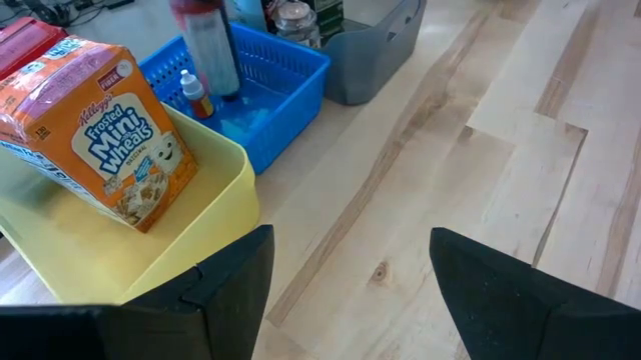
**How much distance separates the camera from the small red-capped vial located at (196, 94)?**
296 millimeters

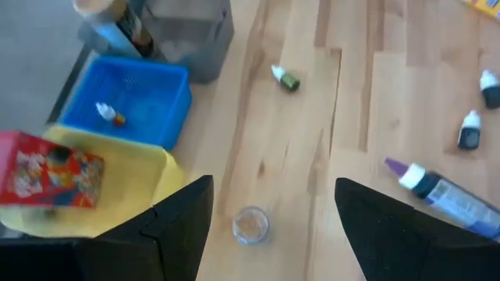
**How much distance separates the camera from the small jar?**
256 millimeters

